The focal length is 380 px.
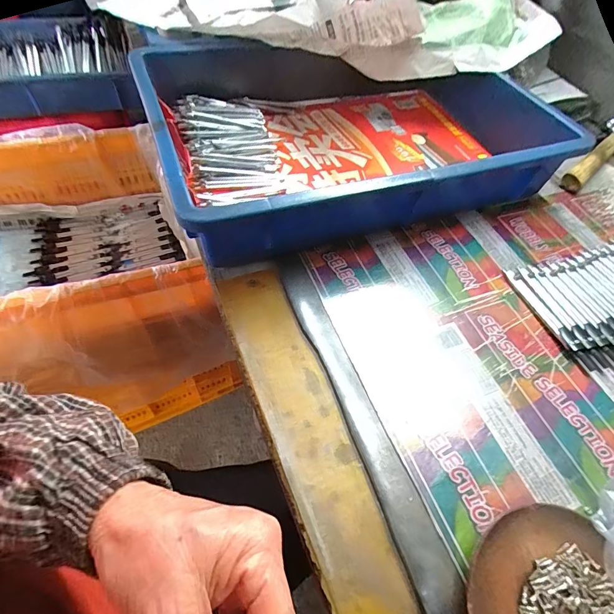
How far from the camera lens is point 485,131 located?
493mm

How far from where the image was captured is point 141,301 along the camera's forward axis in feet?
1.707

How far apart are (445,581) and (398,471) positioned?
0.063 meters

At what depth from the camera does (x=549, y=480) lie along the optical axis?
0.263 meters

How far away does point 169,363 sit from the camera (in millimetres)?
643

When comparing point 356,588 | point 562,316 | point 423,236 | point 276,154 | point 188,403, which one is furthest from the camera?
point 188,403

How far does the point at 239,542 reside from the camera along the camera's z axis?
0.565ft

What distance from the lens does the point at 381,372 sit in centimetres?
29.9

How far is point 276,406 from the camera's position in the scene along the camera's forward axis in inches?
10.75

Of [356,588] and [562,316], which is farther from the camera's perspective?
[562,316]

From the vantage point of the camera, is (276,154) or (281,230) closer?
(281,230)

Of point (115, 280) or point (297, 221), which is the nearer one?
point (297, 221)

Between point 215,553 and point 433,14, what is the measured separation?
0.606m

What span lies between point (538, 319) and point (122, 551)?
1.165 feet

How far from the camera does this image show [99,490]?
184 mm

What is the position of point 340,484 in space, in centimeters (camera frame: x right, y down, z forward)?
(2.2, 11.7, 24.7)

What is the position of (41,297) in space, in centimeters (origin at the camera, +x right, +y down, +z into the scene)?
(-31.2, -1.1, 44.1)

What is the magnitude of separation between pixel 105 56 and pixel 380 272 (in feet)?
2.765

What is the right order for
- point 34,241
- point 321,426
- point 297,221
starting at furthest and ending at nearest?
point 34,241 → point 297,221 → point 321,426

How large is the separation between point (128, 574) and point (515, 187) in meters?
0.454

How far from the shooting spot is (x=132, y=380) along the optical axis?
0.636 metres

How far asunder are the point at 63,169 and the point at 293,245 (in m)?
0.554

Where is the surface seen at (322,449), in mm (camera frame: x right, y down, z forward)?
(11, 98, 259)
